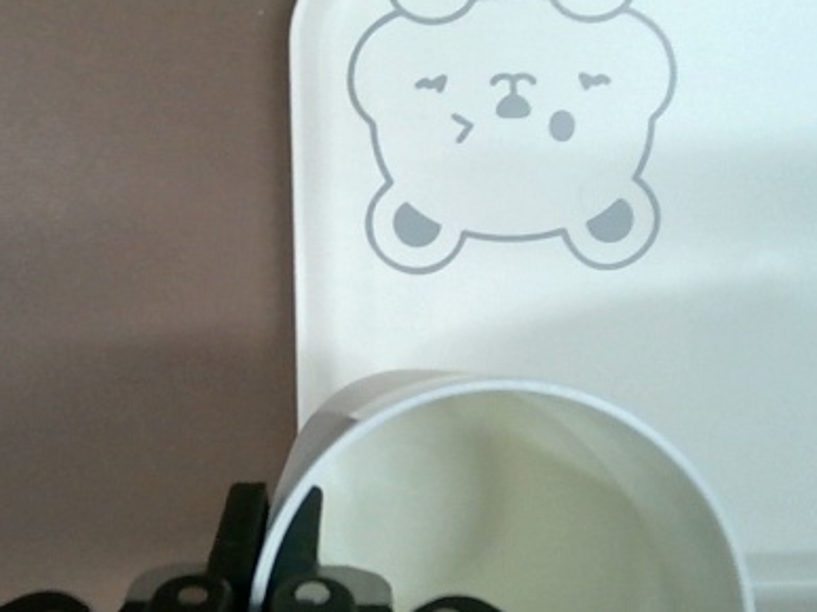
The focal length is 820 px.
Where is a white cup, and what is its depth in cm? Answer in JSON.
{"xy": [516, 494], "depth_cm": 19.6}
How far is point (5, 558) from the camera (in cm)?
27.1
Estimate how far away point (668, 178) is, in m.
0.260
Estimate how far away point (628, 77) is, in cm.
25.7
